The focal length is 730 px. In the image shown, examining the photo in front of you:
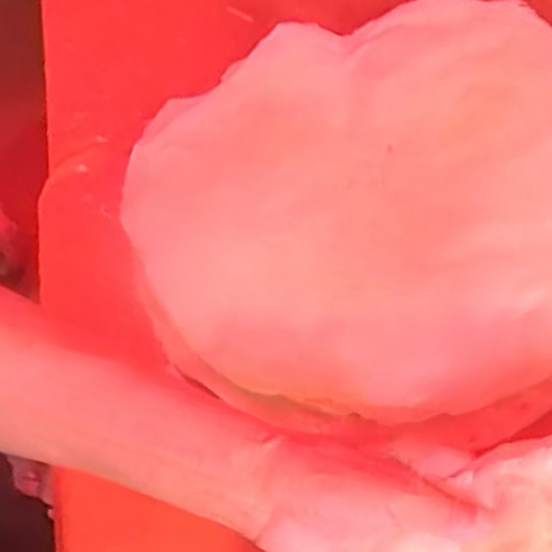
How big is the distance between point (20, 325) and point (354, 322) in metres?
0.222

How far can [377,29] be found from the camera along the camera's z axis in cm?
64.1

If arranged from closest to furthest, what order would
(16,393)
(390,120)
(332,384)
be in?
(16,393) < (332,384) < (390,120)

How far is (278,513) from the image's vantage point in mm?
334

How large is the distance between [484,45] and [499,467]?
35.8 centimetres

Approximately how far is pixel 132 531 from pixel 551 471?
247mm

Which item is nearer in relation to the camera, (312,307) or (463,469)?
(463,469)

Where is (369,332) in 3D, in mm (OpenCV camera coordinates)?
(63, 38, 485)

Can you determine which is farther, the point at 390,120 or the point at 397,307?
the point at 390,120

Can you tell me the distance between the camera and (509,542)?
1.137 ft

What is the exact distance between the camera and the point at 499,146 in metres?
0.542

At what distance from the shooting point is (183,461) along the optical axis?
33.6 cm

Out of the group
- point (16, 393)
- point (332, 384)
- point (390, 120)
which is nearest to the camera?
point (16, 393)

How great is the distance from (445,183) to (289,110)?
0.464ft

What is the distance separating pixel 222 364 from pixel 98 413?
0.148 metres

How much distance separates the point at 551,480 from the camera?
354 millimetres

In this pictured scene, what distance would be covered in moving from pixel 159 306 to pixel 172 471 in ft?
0.611

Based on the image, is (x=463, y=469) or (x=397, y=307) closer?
(x=463, y=469)

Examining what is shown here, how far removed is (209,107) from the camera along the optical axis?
24.33 inches

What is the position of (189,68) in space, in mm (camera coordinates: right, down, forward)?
(-77, -186, 717)

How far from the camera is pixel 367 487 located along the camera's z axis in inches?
12.67

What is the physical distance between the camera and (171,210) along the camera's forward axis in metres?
0.546

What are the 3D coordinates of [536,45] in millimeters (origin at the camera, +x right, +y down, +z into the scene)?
(199, -172, 577)
